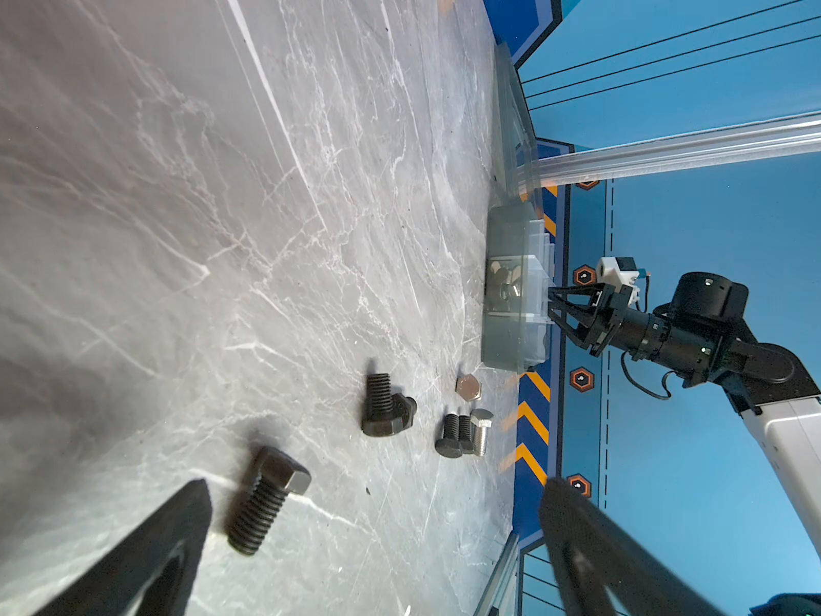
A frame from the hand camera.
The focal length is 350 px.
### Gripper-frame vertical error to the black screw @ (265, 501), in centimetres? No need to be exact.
down 4

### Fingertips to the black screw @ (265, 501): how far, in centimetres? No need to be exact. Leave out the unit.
6

